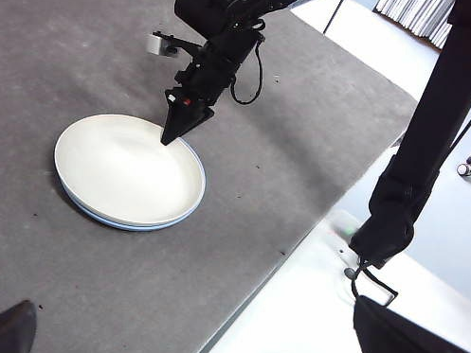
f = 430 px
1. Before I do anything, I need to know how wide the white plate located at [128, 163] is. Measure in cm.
~20.4 centimetres
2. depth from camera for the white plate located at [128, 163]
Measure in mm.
~608 millimetres
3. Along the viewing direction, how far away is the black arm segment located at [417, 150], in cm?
~51.9 centimetres
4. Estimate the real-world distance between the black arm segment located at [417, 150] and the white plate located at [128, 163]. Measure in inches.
~14.7 inches
